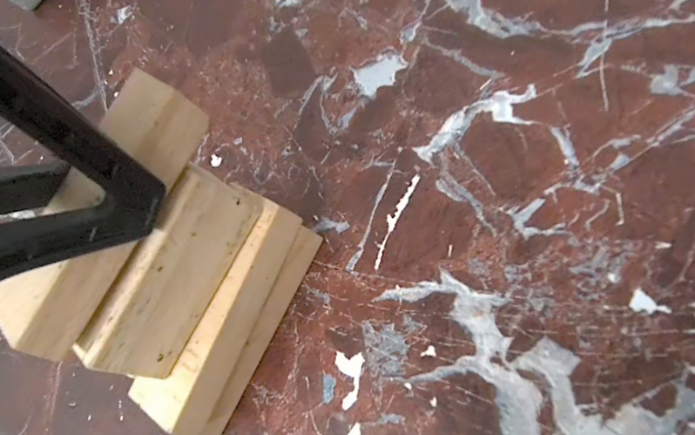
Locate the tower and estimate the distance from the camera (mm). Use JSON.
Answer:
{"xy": [223, 344], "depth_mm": 190}

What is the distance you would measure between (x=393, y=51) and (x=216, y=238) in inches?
3.72

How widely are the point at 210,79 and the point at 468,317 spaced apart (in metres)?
0.16

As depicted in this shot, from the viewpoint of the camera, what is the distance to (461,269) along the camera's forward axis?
0.595ft

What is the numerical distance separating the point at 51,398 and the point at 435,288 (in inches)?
7.22

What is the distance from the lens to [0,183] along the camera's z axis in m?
0.16

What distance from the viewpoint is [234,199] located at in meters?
0.18

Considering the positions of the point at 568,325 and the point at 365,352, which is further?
the point at 365,352

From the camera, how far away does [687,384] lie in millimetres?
141

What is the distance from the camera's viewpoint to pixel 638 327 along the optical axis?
0.15 m

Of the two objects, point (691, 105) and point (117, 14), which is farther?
point (117, 14)

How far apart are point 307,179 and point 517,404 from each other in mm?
108

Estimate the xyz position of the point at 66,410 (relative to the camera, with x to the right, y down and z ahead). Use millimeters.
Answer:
(-120, 78, 253)

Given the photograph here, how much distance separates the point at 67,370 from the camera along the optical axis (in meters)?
0.26

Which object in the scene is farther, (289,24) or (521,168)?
(289,24)

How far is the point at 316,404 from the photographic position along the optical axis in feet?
0.63

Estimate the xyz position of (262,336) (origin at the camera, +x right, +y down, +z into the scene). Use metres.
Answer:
(-0.029, 0.039, 0.204)

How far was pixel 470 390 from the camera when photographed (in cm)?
16.8
